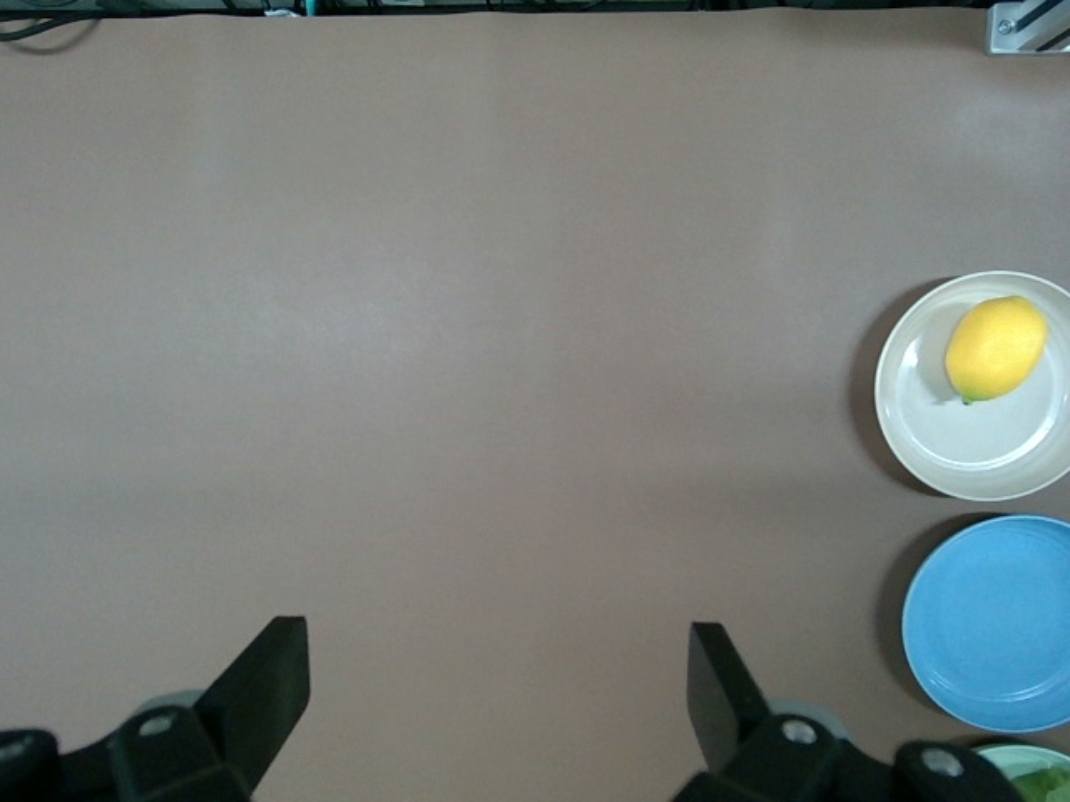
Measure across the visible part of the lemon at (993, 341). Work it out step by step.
True span: about 7.4 cm
Edge pixels: (975, 305), (1016, 388)
Span in the image = sqrt((1016 - 975)^2 + (388 - 305)^2) = 93 px
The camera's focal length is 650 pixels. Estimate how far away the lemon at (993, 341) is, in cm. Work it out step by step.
Depth = focal length * true span / span in the image = 650 * 7.4 / 93 = 51.7 cm
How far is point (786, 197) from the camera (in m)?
0.571
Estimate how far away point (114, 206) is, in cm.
59.8
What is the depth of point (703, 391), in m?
0.587
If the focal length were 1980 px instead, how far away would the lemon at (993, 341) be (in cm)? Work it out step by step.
Depth = focal length * true span / span in the image = 1980 * 7.4 / 93 = 157.5 cm
